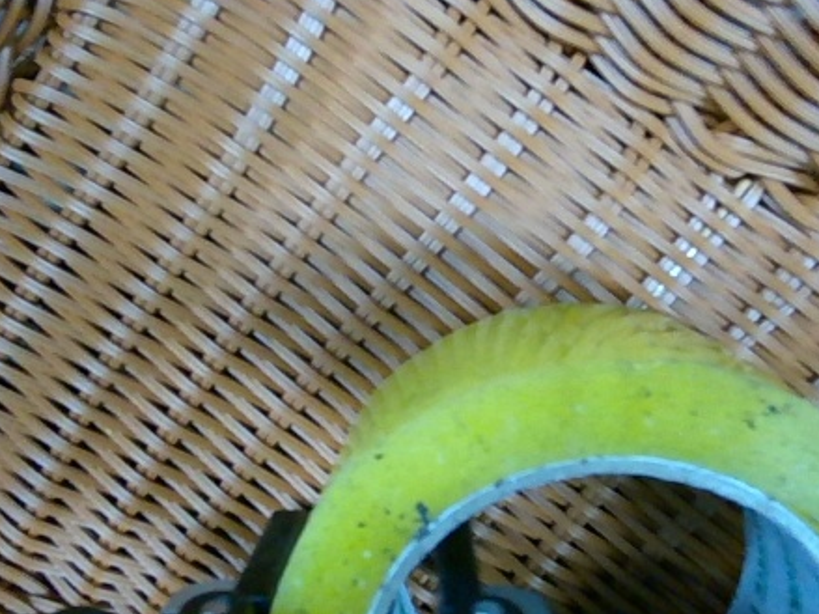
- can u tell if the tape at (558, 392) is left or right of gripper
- Going by the photo, right.
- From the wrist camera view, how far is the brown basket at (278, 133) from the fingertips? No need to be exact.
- The brown basket at (278, 133) is 10 cm away.
